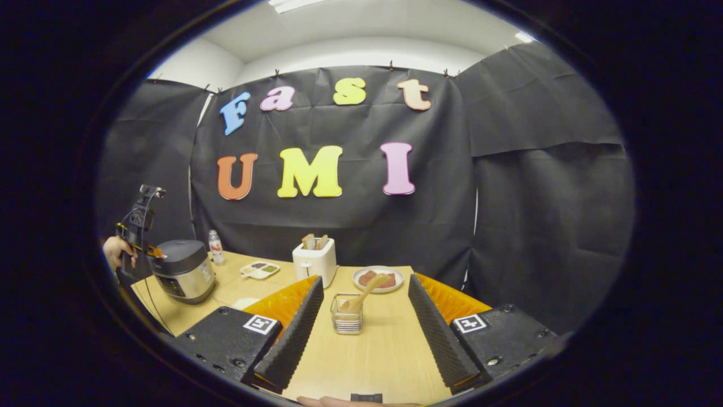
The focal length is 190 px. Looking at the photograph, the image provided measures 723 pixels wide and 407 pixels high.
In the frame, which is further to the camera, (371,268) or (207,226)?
(207,226)

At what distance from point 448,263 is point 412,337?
678 millimetres

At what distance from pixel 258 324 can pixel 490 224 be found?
1004mm

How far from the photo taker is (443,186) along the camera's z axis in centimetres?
88.1

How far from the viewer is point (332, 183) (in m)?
0.908

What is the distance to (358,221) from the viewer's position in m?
0.898

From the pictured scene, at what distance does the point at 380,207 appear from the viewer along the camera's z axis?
89.1 centimetres

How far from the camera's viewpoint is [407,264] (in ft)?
2.983

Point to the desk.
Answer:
[375, 350]

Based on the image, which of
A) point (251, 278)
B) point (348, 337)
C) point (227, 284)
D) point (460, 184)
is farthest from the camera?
point (460, 184)

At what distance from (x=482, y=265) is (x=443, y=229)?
338 mm

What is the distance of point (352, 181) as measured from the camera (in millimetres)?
903

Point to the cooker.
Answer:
[182, 270]

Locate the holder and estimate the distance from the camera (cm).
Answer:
[346, 312], 37.3 cm

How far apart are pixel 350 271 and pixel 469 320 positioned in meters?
0.768

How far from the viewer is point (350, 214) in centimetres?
89.8

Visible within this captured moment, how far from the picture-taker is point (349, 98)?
0.884 m

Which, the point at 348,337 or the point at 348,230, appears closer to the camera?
the point at 348,337

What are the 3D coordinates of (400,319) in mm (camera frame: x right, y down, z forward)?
(115, 365, 418)

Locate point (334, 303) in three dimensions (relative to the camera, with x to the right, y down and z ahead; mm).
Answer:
(-68, 288, 416)

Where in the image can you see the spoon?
(364, 293)
